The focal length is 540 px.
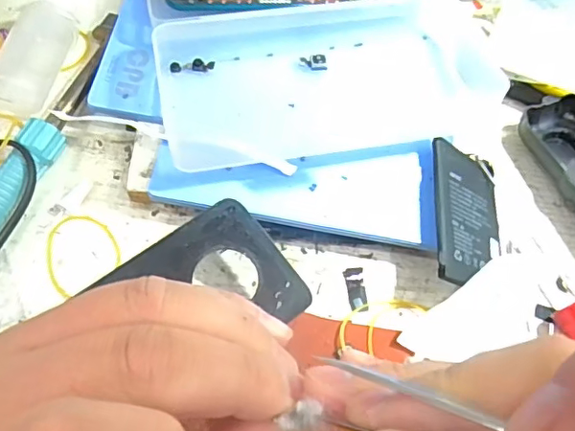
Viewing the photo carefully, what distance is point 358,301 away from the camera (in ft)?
1.002

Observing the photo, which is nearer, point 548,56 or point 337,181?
point 337,181

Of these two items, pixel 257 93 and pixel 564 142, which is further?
pixel 564 142

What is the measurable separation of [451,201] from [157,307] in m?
0.204

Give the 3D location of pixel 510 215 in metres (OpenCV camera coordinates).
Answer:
(0.138, 0.000, 0.335)

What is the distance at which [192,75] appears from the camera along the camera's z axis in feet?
1.064

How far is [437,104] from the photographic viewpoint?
0.332m

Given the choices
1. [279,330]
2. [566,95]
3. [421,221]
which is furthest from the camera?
[566,95]

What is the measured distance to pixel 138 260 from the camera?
0.897 ft

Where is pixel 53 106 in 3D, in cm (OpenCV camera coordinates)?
(-14.4, -6.7, 32.7)

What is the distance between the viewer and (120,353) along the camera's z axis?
128mm

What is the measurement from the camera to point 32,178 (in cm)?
29.9

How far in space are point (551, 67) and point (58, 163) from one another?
320 millimetres

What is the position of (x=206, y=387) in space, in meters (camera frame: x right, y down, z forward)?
(-0.020, 0.042, 0.131)

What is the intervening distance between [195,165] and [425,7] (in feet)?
0.650

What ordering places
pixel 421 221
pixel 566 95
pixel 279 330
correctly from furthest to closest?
pixel 566 95 > pixel 421 221 > pixel 279 330

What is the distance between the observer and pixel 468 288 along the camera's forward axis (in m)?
0.310

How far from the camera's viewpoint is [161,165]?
305 mm

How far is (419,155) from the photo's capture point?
31.8 centimetres

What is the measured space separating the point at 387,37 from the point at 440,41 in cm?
3.6

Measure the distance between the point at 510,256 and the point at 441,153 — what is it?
77 mm

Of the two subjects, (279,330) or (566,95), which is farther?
(566,95)

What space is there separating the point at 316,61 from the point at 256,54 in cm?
3.9
